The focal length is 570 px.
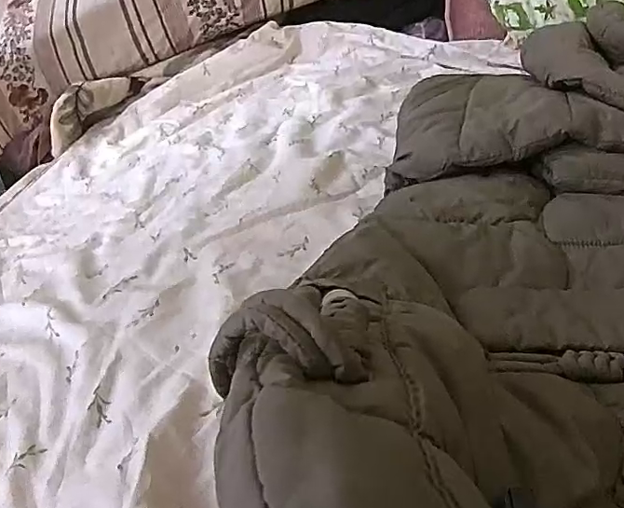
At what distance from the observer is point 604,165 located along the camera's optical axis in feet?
1.010

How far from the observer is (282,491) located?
73mm

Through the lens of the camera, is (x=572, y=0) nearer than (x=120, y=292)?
No

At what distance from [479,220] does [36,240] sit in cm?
38.7

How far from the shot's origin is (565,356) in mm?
199

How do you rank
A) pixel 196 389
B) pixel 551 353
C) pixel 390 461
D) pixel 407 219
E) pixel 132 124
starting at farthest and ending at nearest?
pixel 132 124, pixel 407 219, pixel 196 389, pixel 551 353, pixel 390 461

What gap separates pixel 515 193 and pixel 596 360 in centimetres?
14.5

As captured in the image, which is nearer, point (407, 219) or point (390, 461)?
point (390, 461)

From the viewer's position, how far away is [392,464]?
0.080 m

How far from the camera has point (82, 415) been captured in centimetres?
25.9

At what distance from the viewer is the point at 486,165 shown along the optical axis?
0.351 m

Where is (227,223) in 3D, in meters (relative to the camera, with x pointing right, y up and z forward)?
(-0.061, 0.023, 0.407)

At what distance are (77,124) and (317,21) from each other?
13.44 inches

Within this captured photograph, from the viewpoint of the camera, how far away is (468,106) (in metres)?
0.387

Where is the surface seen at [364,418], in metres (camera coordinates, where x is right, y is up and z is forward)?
(0.008, -0.027, 0.090)

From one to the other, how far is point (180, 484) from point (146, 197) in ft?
1.097

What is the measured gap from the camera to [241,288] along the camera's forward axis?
12.71 inches

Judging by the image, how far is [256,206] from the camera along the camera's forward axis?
0.422m

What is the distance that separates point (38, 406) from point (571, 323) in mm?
266

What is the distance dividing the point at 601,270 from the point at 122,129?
1.997ft

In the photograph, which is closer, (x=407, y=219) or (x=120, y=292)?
(x=407, y=219)

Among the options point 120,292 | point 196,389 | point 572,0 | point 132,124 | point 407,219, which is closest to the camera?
point 196,389

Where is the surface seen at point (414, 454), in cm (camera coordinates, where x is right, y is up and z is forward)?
(1.6, -3.2, 8.6)
